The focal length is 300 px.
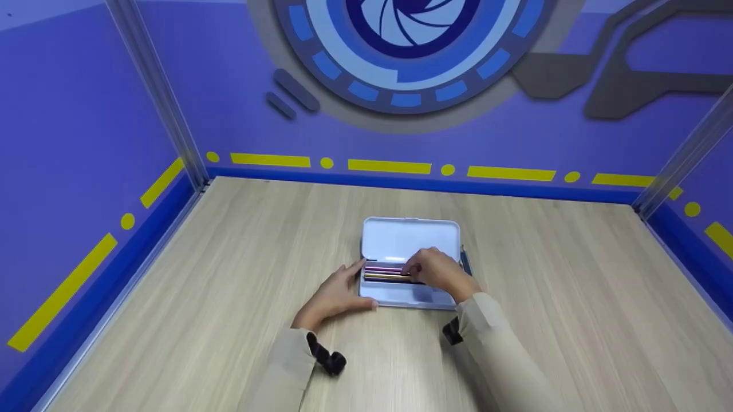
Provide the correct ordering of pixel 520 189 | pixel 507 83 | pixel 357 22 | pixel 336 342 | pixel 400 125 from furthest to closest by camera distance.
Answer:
pixel 520 189 → pixel 400 125 → pixel 507 83 → pixel 357 22 → pixel 336 342

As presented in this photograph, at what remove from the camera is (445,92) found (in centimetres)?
66.5

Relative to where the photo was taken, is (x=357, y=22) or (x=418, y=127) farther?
(x=418, y=127)

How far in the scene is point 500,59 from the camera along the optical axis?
61.1 centimetres

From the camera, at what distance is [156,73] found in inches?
25.96

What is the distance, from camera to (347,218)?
738 mm

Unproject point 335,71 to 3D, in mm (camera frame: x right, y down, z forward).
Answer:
(-58, -278, 653)

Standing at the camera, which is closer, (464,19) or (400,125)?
(464,19)

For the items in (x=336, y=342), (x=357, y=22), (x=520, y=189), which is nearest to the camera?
(x=336, y=342)

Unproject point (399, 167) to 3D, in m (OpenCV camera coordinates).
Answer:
(0.098, -0.086, 0.801)

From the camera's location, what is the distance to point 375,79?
0.656 m

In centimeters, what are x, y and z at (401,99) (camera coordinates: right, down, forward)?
(8.8, -22.8, 68.2)

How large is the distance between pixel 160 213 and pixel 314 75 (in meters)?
0.500

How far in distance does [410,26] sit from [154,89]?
0.571 metres

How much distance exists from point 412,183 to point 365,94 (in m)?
0.269

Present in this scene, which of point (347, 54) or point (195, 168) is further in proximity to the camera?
point (195, 168)

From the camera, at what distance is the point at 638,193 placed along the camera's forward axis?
0.793 metres

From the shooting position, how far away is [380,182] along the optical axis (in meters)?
0.820

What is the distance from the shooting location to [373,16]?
1.897 feet

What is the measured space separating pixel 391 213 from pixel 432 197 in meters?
0.125

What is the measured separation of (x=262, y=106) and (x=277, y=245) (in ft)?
1.085

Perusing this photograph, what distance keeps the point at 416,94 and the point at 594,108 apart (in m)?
0.383

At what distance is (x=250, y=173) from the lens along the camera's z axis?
85.0 centimetres
